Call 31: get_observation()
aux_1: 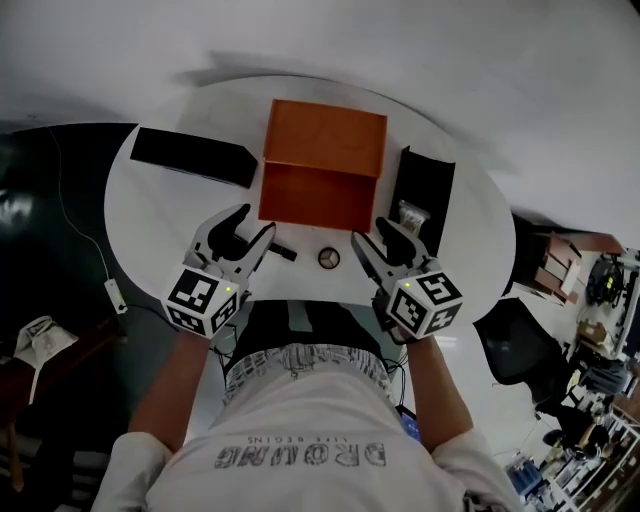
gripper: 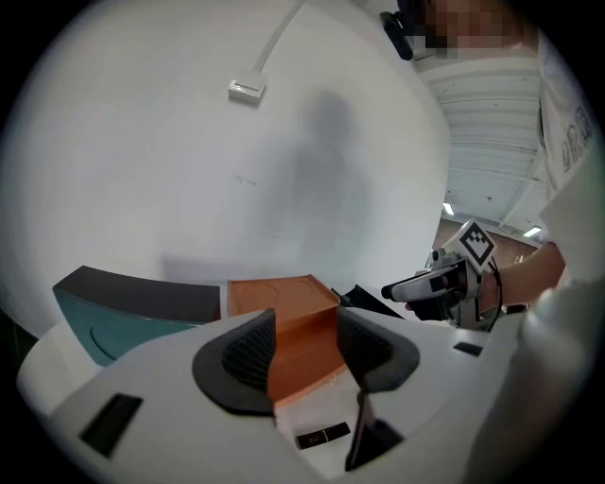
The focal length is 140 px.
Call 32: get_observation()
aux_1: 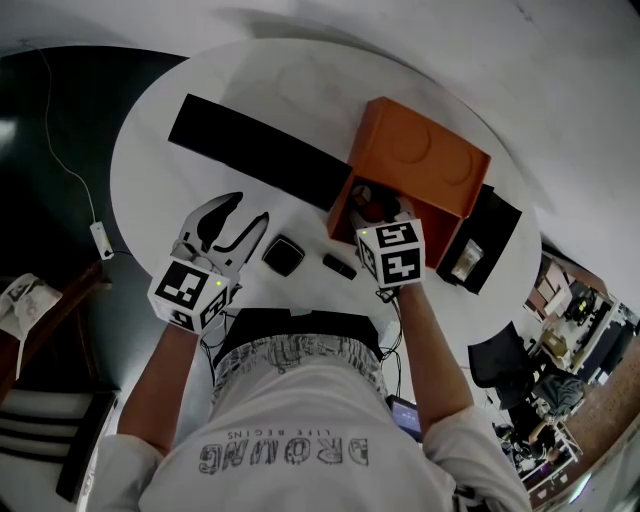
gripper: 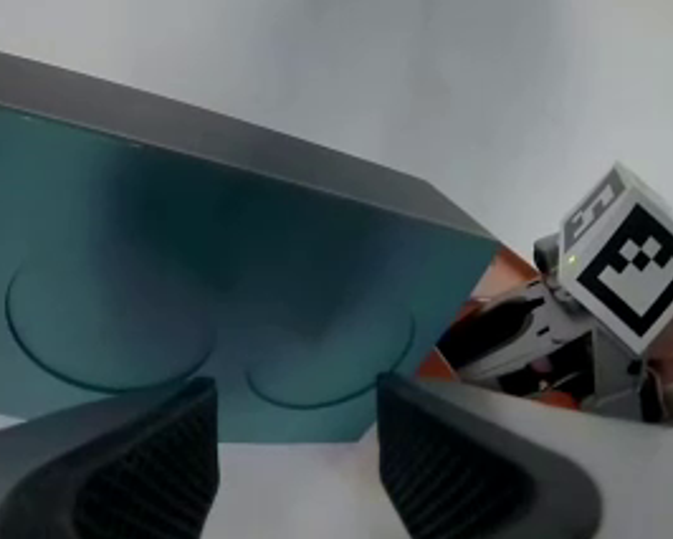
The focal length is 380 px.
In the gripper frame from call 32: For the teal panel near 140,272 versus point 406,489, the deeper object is the teal panel near 140,272.
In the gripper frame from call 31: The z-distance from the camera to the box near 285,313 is 26.8 centimeters.
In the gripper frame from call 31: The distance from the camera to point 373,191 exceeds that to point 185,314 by 47.8 centimeters.
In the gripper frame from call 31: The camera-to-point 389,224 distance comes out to 72.4 centimeters.
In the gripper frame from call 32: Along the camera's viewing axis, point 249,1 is 30.9 centimeters out.
